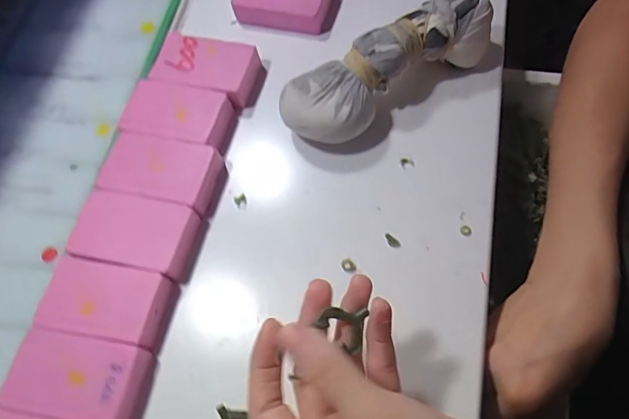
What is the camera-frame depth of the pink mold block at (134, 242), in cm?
28.8
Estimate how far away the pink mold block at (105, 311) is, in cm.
27.2
